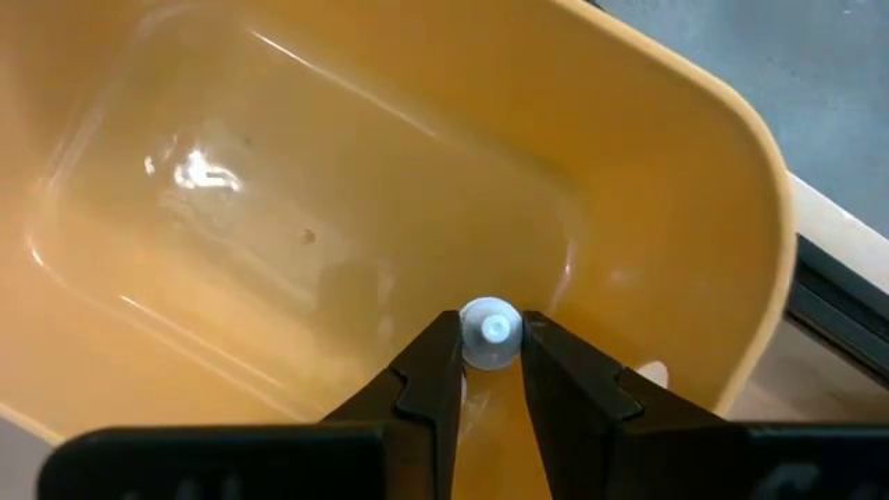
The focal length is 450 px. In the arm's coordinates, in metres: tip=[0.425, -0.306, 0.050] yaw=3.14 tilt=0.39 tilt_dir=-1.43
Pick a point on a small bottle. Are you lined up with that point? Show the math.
Small bottle: pixel (489, 334)
Going straight down, the gripper lands at: (495, 327)
Offset right in the image ≈ -0.002 m
Offset up in the image ≈ 0.000 m
Image right, in the arm's axes = (cos(yaw), sin(yaw)) = (cos(3.14), sin(3.14)) = (-1.000, 0.002)
Image up, in the arm's axes = (-sin(yaw), cos(yaw)) = (-0.002, -1.000)
Move = offset right · image right + offset up · image up = -0.002 · (-1.000, 0.002) + 0.000 · (-0.002, -1.000) = (0.002, 0.000) m
New position = tip + move = (0.425, -0.306) + (0.002, 0.000) = (0.427, -0.306) m
Distance to move = √(0.002² + 0.000²) = 0.002 m
Lined up (within 0.02 m)? 0.002 < 0.02, so yes
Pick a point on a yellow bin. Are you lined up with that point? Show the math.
Yellow bin: pixel (667, 181)
Going straight down, the gripper lands at: (495, 327)
Offset right in the image ≈ 0.043 m
Offset up in the image ≈ 0.036 m
Image right, in the arm's axes = (cos(yaw), sin(yaw)) = (cos(3.14), sin(3.14)) = (-1.000, 0.002)
Image up, in the arm's axes = (-sin(yaw), cos(yaw)) = (-0.002, -1.000)
Move = offset right · image right + offset up · image up = 0.043 · (-1.000, 0.002) + 0.036 · (-0.002, -1.000) = (-0.043, -0.036) m
New position = tip + move = (0.425, -0.306) + (-0.043, -0.036) = (0.382, -0.342) m
Distance to move = √((-0.043)² + (-0.036)²) = 0.056 m
Lined up (within 0.02 m)? 0.056 ≥ 0.02, so no
